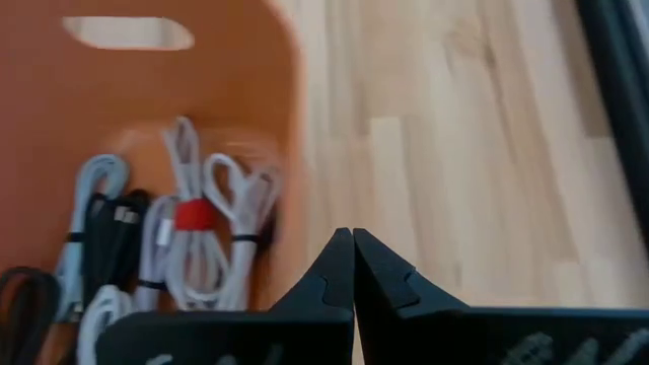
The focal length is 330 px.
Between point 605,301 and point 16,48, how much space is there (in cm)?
34.6

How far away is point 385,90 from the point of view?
9.40 inches

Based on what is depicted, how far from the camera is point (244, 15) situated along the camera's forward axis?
0.471ft

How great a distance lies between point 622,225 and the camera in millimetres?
204

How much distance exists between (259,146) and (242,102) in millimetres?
33

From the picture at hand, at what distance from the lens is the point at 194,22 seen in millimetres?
152

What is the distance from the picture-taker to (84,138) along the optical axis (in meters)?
0.21

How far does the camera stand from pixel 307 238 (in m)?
0.22

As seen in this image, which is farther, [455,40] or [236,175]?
[455,40]

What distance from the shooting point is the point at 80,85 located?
0.19m

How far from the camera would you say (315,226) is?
0.22 metres

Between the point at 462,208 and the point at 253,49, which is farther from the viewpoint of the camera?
the point at 462,208

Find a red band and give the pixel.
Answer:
[196,215]

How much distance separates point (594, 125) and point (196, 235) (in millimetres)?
271

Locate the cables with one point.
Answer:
(101, 252)

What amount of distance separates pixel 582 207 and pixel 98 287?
0.30 meters

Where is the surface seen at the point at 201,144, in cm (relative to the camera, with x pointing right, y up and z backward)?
(-8.1, 2.7, -22.2)

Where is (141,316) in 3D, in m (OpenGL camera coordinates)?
(-0.019, -0.014, -0.036)

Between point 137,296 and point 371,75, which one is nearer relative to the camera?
point 137,296
